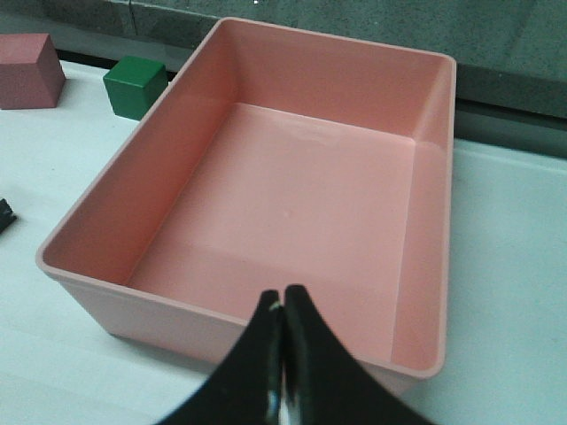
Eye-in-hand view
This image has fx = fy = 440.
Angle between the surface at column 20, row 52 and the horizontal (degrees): 2 deg
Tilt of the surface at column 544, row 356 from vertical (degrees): 90 deg
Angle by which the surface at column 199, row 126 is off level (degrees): 86 deg
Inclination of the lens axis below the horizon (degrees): 51 deg
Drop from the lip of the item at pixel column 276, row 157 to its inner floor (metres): 0.097 m
